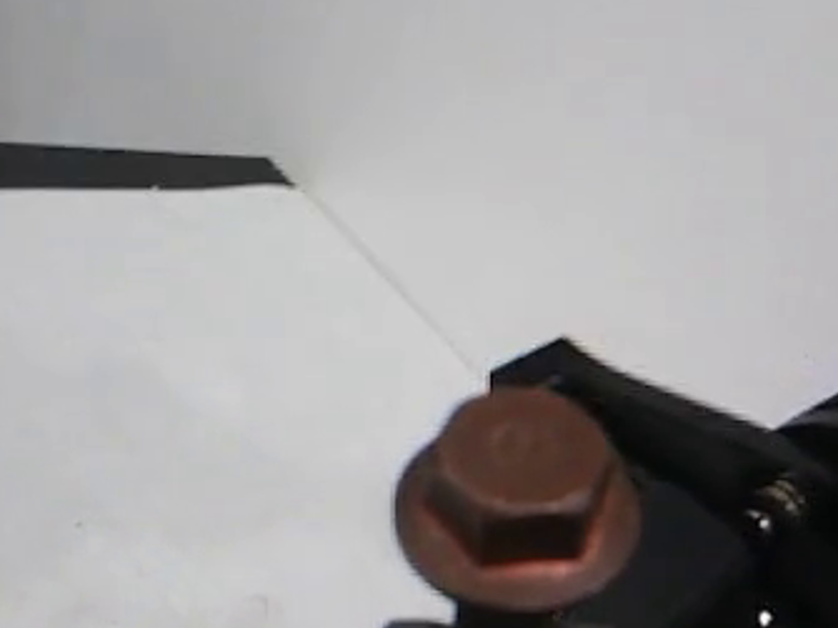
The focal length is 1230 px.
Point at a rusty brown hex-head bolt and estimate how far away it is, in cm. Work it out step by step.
Location: (516, 506)
Opposite edges: (447, 595), (596, 423)
Size in pixels = sqrt((596 - 447)^2 + (595 - 423)^2) = 228 px
Actual size ≈ 1.8 cm
Depth = focal length * actual size / size in pixels = 1230 * 1.8 / 228 = 9.7 cm
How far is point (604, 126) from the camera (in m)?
0.809
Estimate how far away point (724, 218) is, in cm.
77.9
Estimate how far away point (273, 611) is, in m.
0.586
